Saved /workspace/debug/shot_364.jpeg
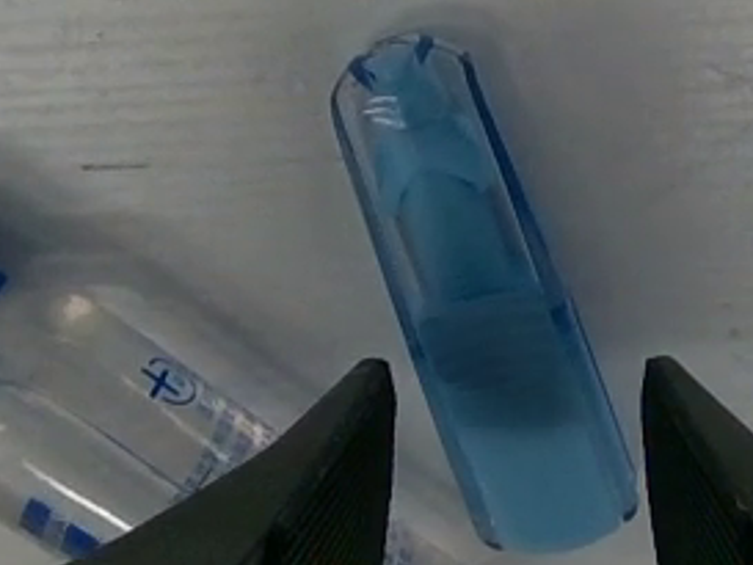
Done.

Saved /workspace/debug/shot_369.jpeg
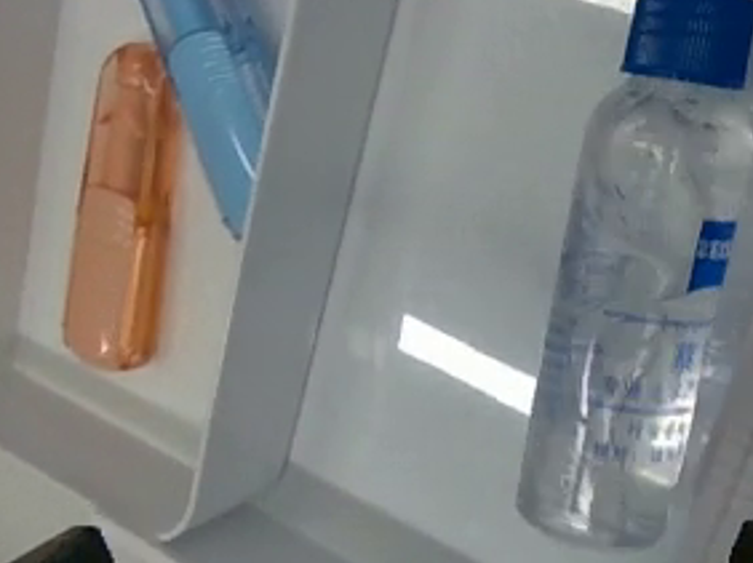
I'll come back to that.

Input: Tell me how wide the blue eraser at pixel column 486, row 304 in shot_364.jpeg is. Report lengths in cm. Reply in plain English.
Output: Probably around 2.3 centimetres.
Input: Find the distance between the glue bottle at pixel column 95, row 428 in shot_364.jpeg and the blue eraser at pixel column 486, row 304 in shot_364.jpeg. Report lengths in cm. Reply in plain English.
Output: That's roughly 5.6 centimetres.
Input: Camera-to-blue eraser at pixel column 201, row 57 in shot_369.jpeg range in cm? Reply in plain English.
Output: Roughly 24.1 centimetres from the viewpoint.
